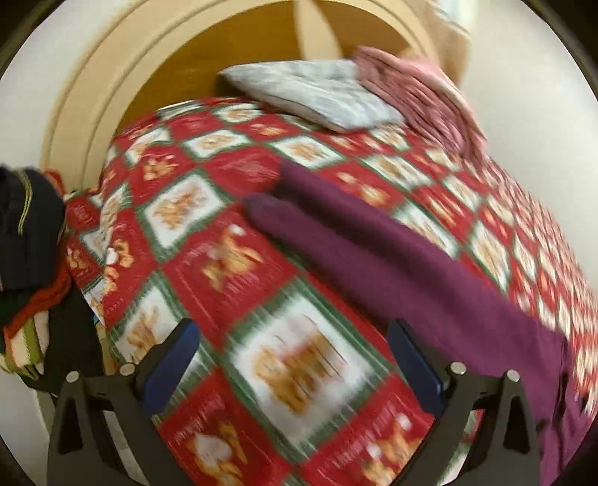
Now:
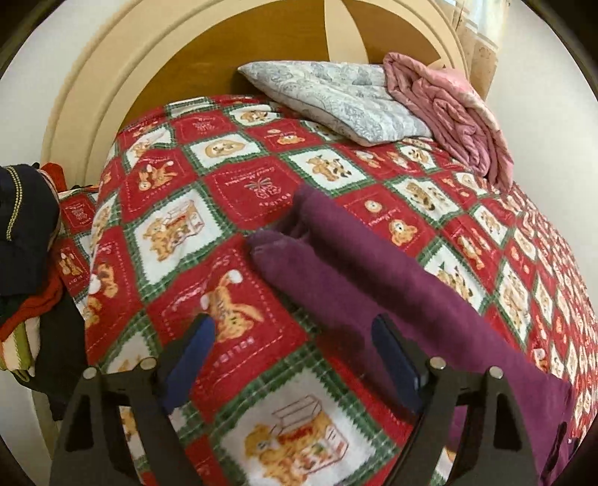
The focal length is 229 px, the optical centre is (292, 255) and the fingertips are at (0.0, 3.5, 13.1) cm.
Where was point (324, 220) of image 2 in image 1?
[307, 187]
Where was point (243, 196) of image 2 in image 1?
[237, 176]
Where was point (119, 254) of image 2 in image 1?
[131, 231]
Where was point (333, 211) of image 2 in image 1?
[314, 180]
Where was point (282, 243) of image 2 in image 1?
[273, 203]
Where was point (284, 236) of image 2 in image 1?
[274, 198]
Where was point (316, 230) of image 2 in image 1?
[300, 194]
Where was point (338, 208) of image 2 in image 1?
[317, 178]
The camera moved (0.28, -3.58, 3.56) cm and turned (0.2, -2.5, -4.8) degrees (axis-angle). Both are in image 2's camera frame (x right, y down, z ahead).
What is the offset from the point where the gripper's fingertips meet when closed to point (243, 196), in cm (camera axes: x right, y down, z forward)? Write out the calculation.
Same point in image 1: (237, 176)
Lens distortion: too large to triangulate
Estimated depth ≈ 19.8 cm
Right of the camera ≈ -4.4 cm
Down from the camera ≈ -5.2 cm
From the fingertips = (right, down, depth) − fingertips = (-4.4, -5.2, 19.8) − (0.0, 3.5, 13.1) = (-4.4, -8.7, 6.7) cm
Between the fingers? no
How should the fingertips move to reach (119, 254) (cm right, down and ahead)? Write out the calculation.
Same point in image 1: (131, 231)
Lens distortion: too large to triangulate
Estimated depth ≈ 15.6 cm
Right of the camera ≈ -15.0 cm
Down from the camera ≈ -0.1 cm
From the fingertips = (right, down, depth) − fingertips = (-15.0, -0.1, 15.6) − (0.0, 3.5, 13.1) = (-15.0, -3.6, 2.5) cm
Between the fingers? no
